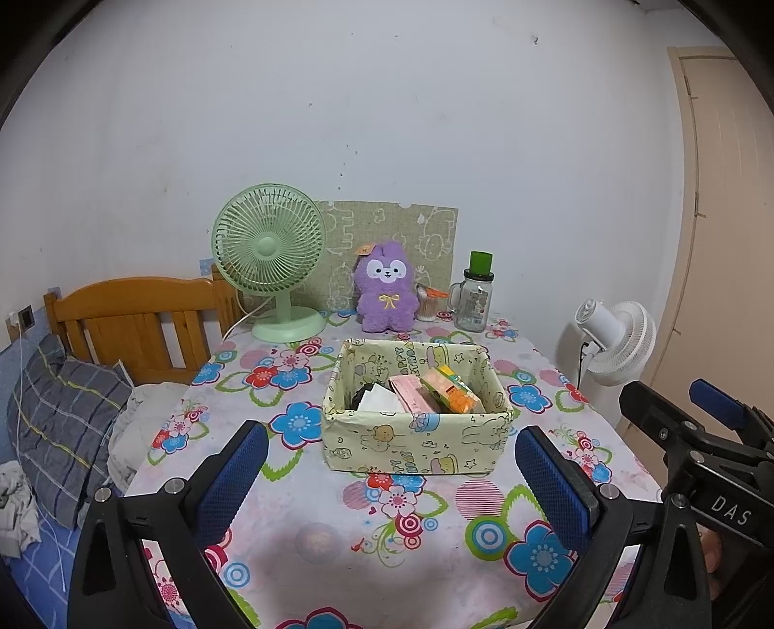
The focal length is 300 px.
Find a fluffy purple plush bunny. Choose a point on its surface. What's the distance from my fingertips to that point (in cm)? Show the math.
Where the fingertips would meet: at (389, 415), depth ≈ 13.1 cm
Fluffy purple plush bunny: at (385, 295), depth ≈ 64.5 cm
Ahead = object depth − fingertip depth = 64.5 − 13.1 = 51.4 cm
Right of the fingertips ≈ -0.9 cm
Down from the fingertips ≈ -12.8 cm
Straight-line distance = √(ahead² + right² + down²) = √(51.4² + (-0.9)² + (-12.8)²) = 53.0 cm
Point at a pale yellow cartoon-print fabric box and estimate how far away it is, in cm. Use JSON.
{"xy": [415, 444], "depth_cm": 28.7}
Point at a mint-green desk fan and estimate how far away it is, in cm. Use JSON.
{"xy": [269, 256], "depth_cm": 47.7}
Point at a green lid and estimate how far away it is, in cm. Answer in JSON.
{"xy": [481, 262], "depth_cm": 63.1}
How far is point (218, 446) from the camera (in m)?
0.33
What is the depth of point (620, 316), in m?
0.73
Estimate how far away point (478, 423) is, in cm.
27.5
